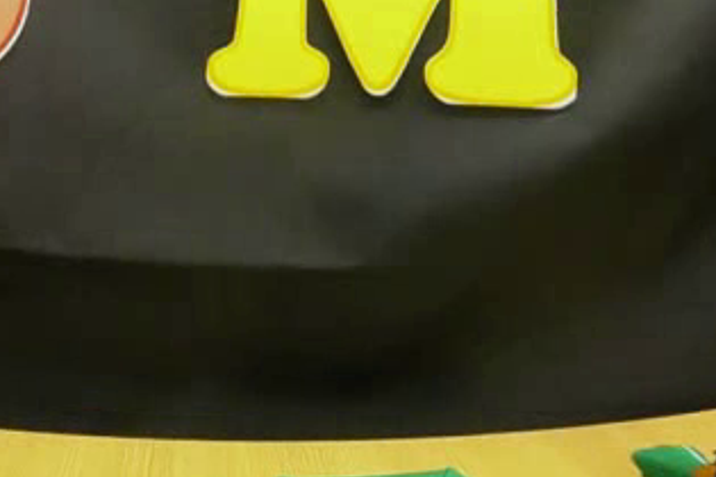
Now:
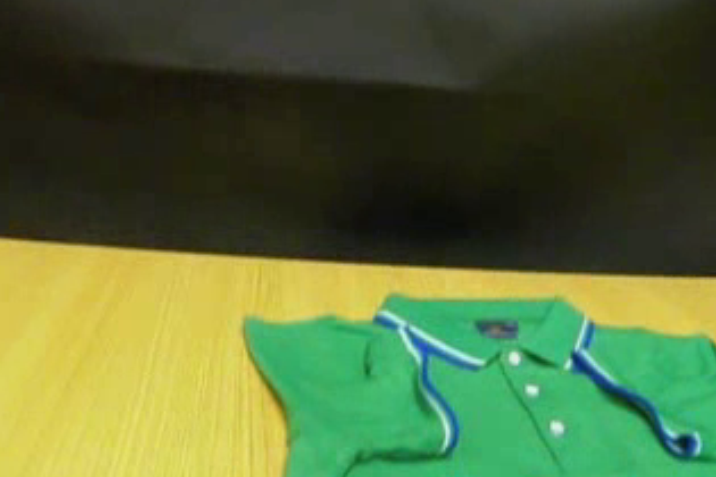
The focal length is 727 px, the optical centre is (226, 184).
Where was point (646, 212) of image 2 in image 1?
[543, 366]
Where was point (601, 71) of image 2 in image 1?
[489, 235]
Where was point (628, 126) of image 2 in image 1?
[520, 286]
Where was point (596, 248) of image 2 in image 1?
[494, 406]
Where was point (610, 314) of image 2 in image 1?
out of view
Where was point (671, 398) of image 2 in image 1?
out of view
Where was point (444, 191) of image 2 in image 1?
[334, 364]
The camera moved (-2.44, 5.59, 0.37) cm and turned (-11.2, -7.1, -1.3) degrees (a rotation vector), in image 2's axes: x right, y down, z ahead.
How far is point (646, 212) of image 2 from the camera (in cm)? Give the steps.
In image 1: (543, 366)
Lens distortion: too large to triangulate
Depth: about 64.5 cm
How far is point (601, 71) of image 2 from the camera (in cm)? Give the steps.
In image 1: (489, 235)
Lens distortion: too large to triangulate
Depth: about 59.9 cm
